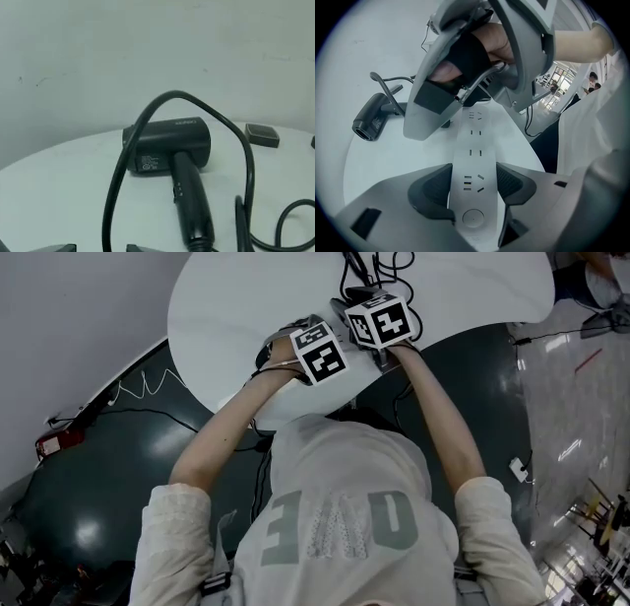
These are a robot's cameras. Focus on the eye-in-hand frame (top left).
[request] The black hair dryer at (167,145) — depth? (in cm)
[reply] 20.2 cm
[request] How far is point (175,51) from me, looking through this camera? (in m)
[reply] 0.368 m
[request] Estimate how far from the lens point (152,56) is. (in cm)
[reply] 37.0 cm
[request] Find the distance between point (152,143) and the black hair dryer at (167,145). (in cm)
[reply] 1.9 cm
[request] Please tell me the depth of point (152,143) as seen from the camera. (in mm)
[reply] 200 mm
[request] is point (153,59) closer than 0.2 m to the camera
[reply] nope
